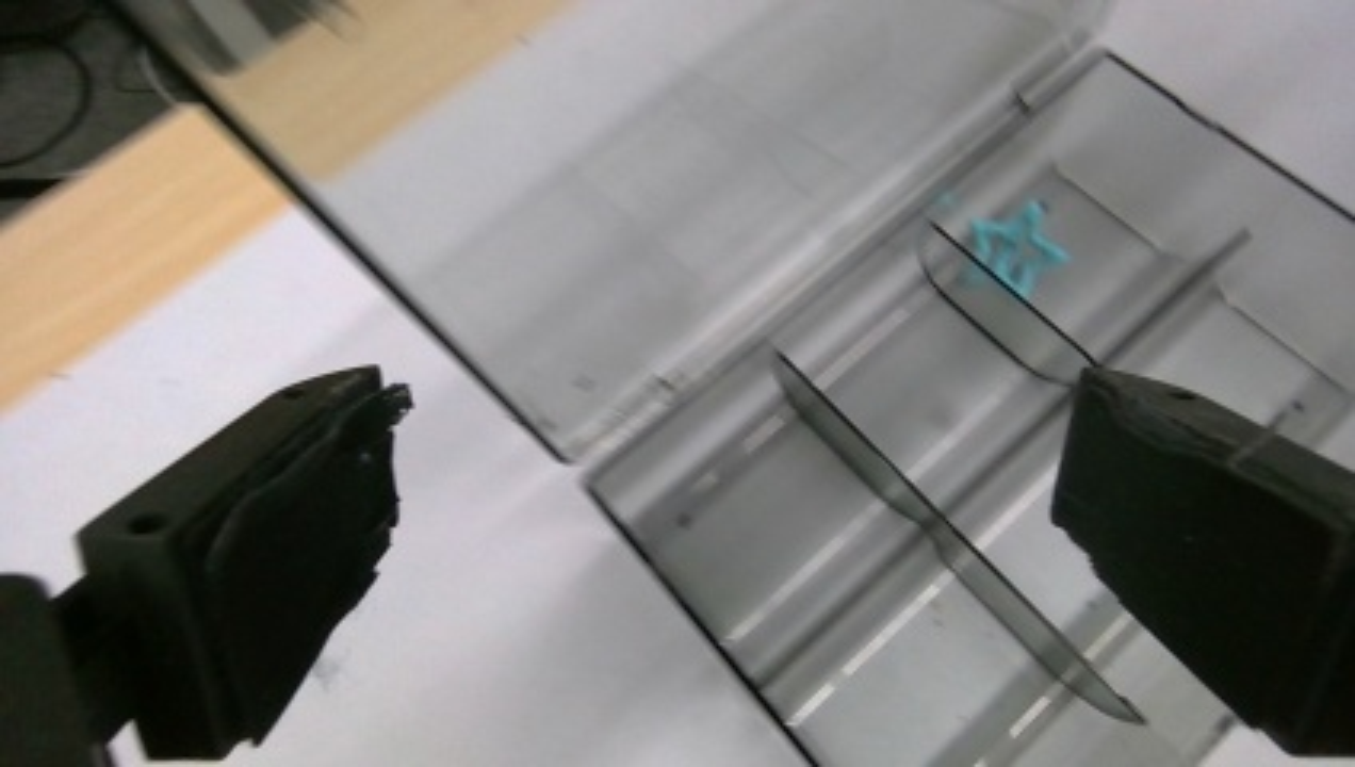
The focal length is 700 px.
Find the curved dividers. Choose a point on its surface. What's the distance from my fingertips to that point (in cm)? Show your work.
Where the fingertips would meet: pixel (737, 429), depth ≈ 11.4 cm
Curved dividers: pixel (944, 560), depth ≈ 18.8 cm
Forward = object depth - fingertip depth = 18.8 - 11.4 = 7.4 cm
Right of the fingertips ≈ 6.3 cm
Down from the fingertips ≈ 4.1 cm
Distance = sqrt(forward^2 + right^2 + down^2) = sqrt(7.4^2 + 6.3^2 + 4.1^2) = 10.5 cm
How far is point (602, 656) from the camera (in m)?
0.19
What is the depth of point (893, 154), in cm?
23.4
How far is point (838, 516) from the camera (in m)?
0.19
